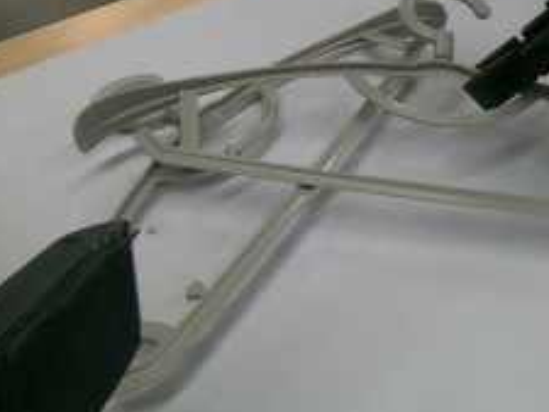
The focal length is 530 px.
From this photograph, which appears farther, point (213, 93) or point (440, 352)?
point (213, 93)

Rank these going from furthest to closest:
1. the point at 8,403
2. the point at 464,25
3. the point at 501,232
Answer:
the point at 464,25, the point at 501,232, the point at 8,403

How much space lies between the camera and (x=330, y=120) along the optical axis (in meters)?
0.361

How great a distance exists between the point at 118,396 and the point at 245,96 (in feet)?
0.715

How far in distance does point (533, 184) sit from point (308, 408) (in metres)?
0.196

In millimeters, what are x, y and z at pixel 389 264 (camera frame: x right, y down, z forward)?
(61, 31, 274)

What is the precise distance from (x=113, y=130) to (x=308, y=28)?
0.194 metres

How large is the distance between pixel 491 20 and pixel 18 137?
389 millimetres

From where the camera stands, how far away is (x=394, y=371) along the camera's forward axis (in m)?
0.232

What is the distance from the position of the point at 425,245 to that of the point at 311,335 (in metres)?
0.084

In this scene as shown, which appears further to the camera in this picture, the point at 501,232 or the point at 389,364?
the point at 501,232

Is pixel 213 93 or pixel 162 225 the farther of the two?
pixel 213 93

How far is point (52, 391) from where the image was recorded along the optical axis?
0.070m

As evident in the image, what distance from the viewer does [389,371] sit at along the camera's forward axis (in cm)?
23.2

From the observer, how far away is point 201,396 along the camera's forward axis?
0.229m

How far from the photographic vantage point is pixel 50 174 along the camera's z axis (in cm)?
33.1

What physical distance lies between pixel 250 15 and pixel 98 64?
137 millimetres

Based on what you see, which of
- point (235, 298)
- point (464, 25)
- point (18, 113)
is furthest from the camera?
point (464, 25)

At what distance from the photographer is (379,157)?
0.334 meters

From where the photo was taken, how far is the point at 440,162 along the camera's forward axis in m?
0.330

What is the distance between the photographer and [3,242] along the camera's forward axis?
294mm

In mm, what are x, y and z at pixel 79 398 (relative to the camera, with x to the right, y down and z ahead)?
(-27, 27, 76)

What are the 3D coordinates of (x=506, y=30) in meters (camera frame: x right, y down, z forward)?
(0.199, -0.150, 0.440)
